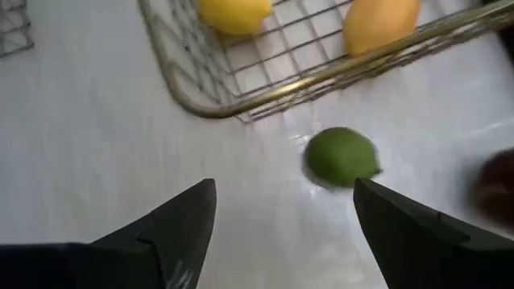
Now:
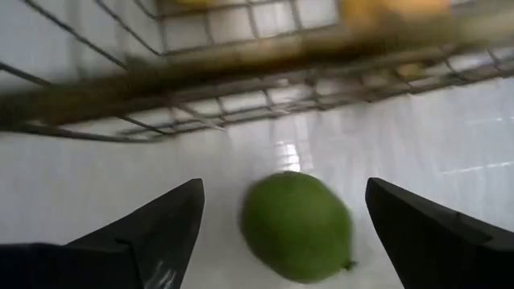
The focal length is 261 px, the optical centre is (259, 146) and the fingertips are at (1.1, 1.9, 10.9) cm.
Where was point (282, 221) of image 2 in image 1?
[334, 153]
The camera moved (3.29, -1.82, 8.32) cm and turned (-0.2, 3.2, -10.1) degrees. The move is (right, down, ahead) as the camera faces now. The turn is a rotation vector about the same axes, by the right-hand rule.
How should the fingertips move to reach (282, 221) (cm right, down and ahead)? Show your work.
Match in image 1: (334, 153)
Lens distortion: small
Without the rotation = (334, 153) rotated by (0.2, -3.2, 10.1) degrees = (316, 164)
Shift in y = 164 - 221 = -57 px
Pixels from centre = 164 - 146 = 18 px
Depth = (focal length · move down - pixels from centre · move ahead) / shift = (261 · (-1.82) - 18 · 8.32) / (-57) = (-475.02 - 149.76) / (-57) = -624.78 / (-57) = 11.0 cm
Right of the camera = (x - centre x) · depth / focal length = (282 - 259) · 11.0 / 261 = 1.0 cm
Down from the camera = (y - centre y) · depth / focal length = (221 - 146) · 11.0 / 261 = 3.2 cm
Offset = (right, down, depth) - fingertips = (1.0, 3.2, 11.0) - (1.1, 1.9, 10.9) = (-0.1, 1.3, 0.1) cm
Between the fingers? maybe
